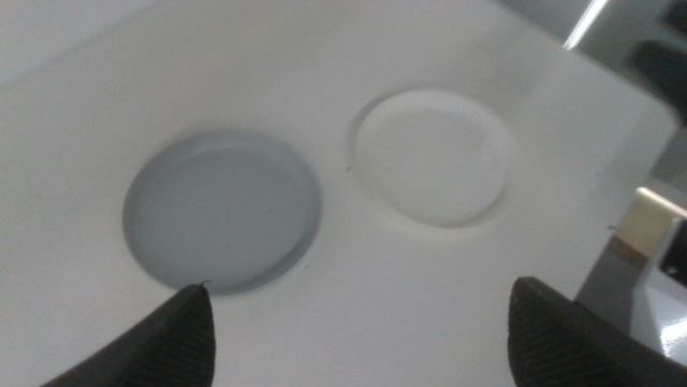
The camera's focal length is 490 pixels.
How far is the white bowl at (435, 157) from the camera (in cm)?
56.3
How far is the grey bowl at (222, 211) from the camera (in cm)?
48.5
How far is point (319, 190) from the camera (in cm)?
52.0
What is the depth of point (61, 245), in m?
0.461
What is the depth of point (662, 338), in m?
0.503
